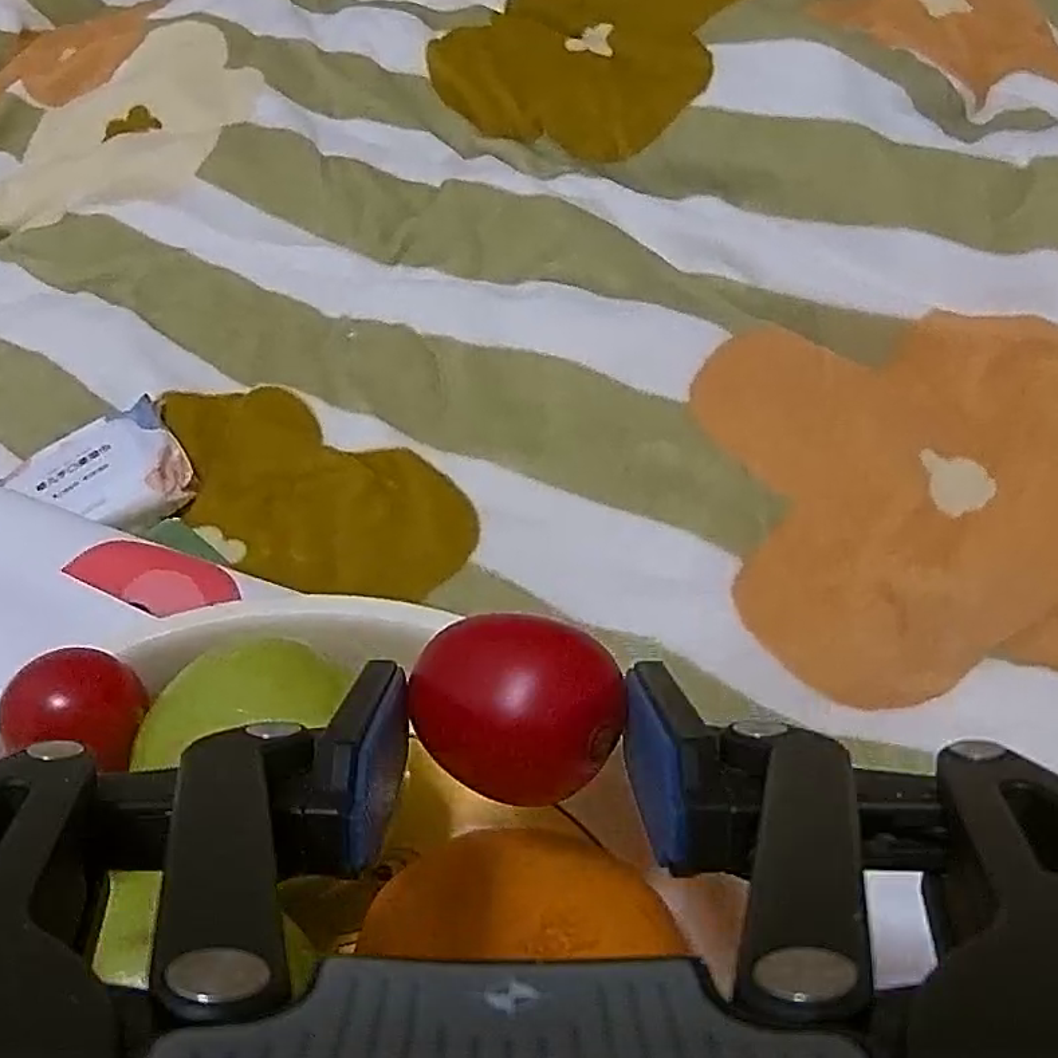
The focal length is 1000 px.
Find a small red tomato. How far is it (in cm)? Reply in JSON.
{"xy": [518, 703], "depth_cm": 13.3}
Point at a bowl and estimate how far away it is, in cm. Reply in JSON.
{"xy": [354, 630], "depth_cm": 21.1}
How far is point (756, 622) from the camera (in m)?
0.434
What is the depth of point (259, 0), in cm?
89.5
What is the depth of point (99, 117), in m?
0.826
